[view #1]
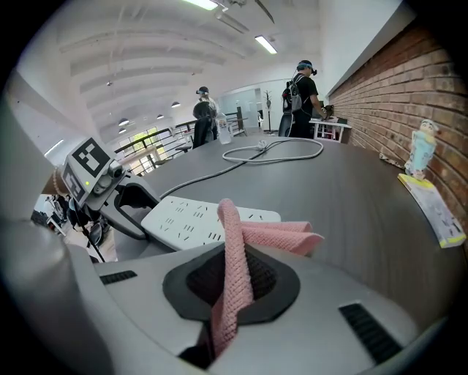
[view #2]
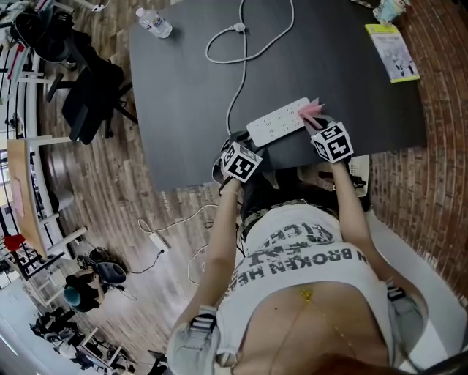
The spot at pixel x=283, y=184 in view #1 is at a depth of 9.3 in.
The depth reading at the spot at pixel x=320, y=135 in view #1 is 55.7 in.
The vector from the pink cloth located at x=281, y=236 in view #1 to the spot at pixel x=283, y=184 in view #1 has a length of 6.3 in.
